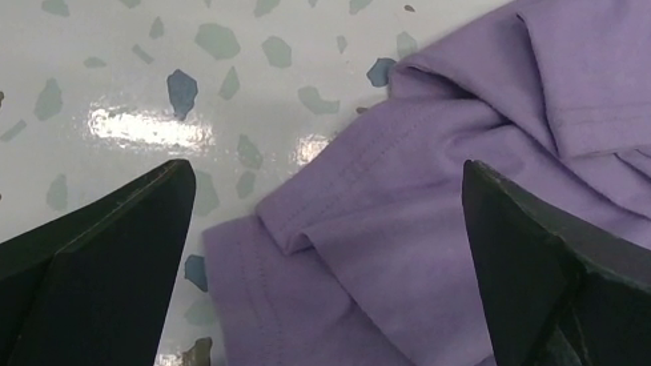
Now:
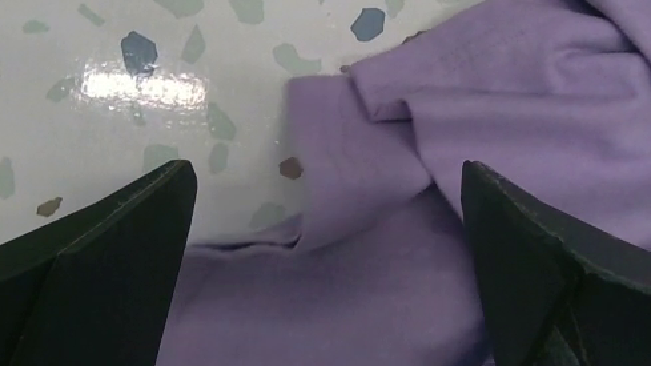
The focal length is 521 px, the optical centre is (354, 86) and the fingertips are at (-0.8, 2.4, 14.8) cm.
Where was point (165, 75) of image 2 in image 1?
[204, 109]
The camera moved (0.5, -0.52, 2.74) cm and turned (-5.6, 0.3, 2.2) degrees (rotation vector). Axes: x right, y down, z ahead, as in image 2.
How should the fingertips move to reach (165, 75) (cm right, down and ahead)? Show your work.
Same point in image 1: (204, 109)
Lens distortion: small
Corrected for the turn = (204, 109) rotated by (5.6, -0.3, -2.2) degrees = (201, 64)
Shift in x = 201 - 165 = 36 px
Pixels from centre = 201 - 354 = -153 px
Depth = (focal length * move right - pixels from centre * move ahead) / shift = (521 * 0.5 - (-153) * 2.74) / 36 = (260.5 - (-419.22)) / 36 = 679.72 / 36 = 18.9 cm
Right of the camera = (x - centre x) * depth / focal length = (165 - 354) * 18.9 / 521 = -6.9 cm
Down from the camera = (y - centre y) * depth / focal length = (75 - 86) * 18.9 / 521 = -0.4 cm
Offset = (right, down, depth) - fingertips = (-6.9, -0.4, 18.9) - (-0.8, 2.4, 14.8) = (-6.1, -2.8, 4.1) cm
If I closed now, would that point be between the fingertips? no
